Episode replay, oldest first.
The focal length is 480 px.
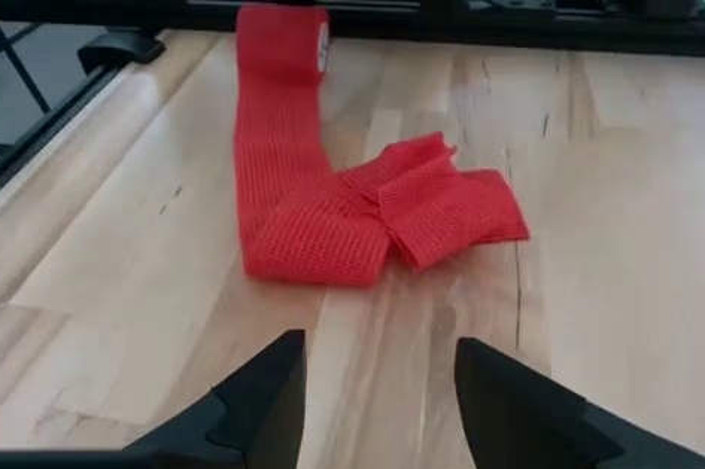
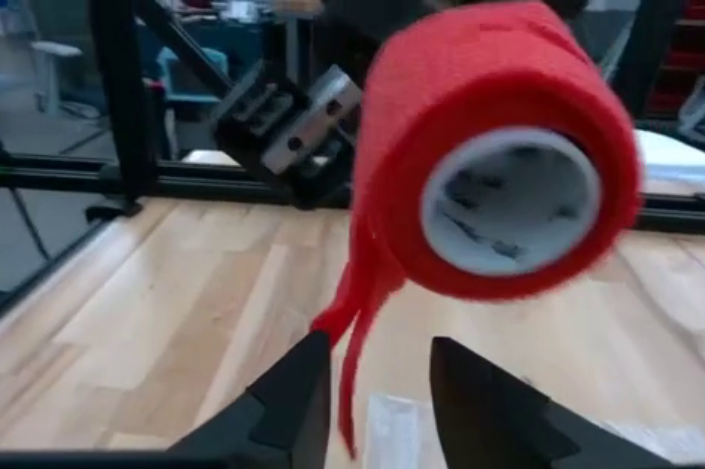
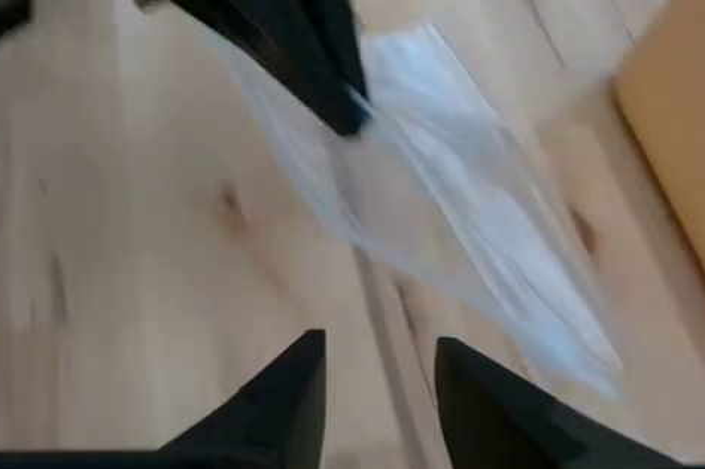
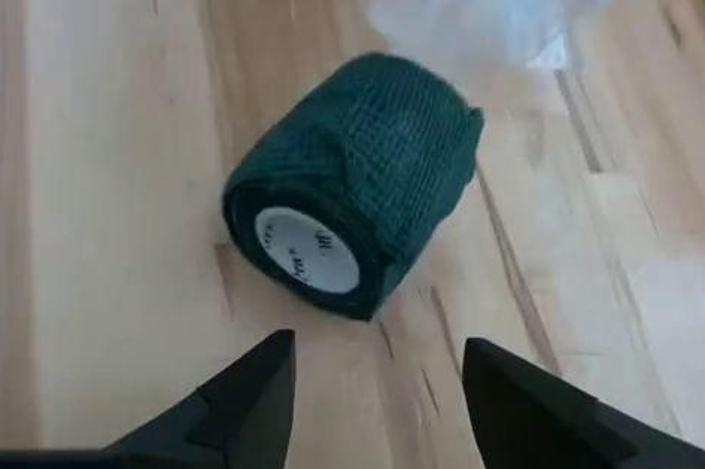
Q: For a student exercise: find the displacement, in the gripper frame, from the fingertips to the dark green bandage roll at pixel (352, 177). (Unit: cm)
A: 0.8 centimeters left; 3.8 centimeters up; 0.6 centimeters forward
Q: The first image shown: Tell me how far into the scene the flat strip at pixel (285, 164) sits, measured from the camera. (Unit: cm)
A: roughly 24.7 centimeters
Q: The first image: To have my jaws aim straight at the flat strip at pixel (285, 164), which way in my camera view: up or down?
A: up
